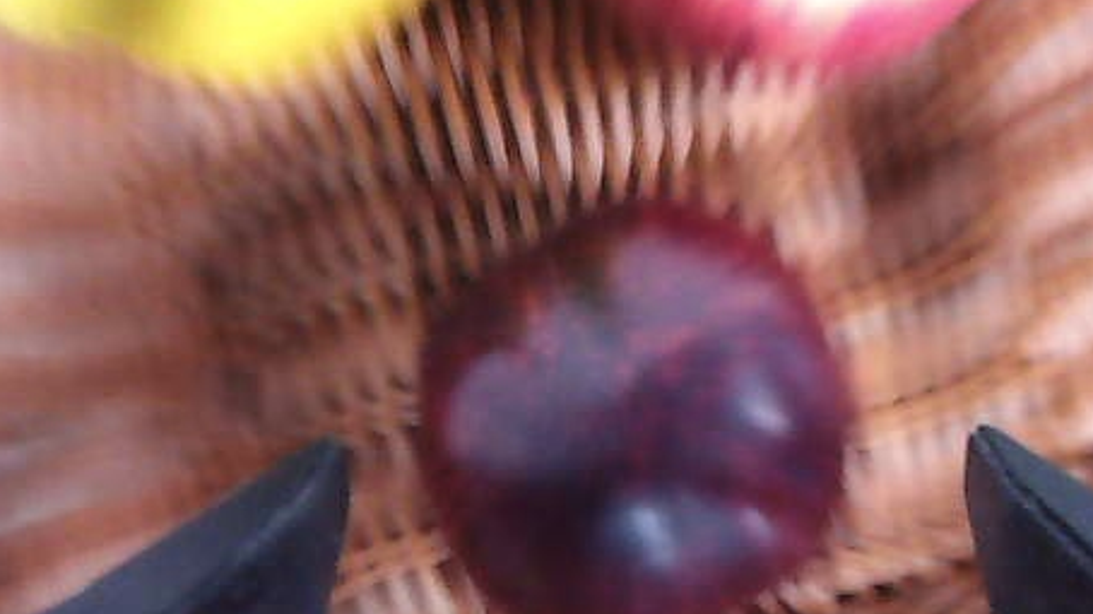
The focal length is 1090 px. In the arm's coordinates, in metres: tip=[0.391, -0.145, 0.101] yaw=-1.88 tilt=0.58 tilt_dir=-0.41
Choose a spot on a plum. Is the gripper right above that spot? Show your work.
Plum: at (634, 427)
Spot straight below the gripper: (665, 462)
Offset right in the image ≈ -0.004 m
Offset up in the image ≈ 0.004 m
Image right, in the arm's axes = (cos(yaw), sin(yaw)) = (cos(-1.88), sin(-1.88)) = (-0.304, -0.953)
Image up, in the arm's axes = (-sin(yaw), cos(yaw)) = (0.953, -0.304)
Move = offset right * image right + offset up * image up = -0.004 * (-0.304, -0.953) + 0.004 * (0.953, -0.304) = (0.005, 0.003) m
New position = tip + move = (0.391, -0.145) + (0.005, 0.003) = (0.396, -0.142) m
Distance to move = sqrt(0.005^2 + 0.003^2) = 0.006 m
Lined up (within 0.02 m)? 0.006 < 0.02, so yes
